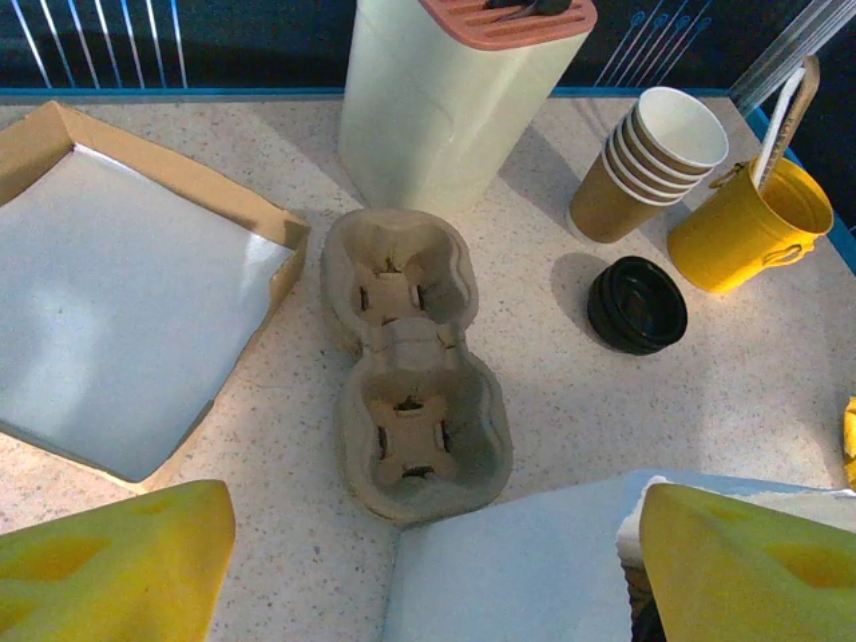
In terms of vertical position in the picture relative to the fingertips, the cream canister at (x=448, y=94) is further up.
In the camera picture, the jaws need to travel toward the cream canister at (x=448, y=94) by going up.
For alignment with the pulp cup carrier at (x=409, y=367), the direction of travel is left.
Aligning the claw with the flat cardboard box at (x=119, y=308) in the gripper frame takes 226 millimeters to the left and 87 millimeters down.
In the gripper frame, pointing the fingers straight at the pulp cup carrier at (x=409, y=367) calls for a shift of 17 millimeters to the left and 106 millimeters down.
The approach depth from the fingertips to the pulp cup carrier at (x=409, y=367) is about 217 millimeters.
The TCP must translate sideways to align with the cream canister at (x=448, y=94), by 7 millimeters to the right.
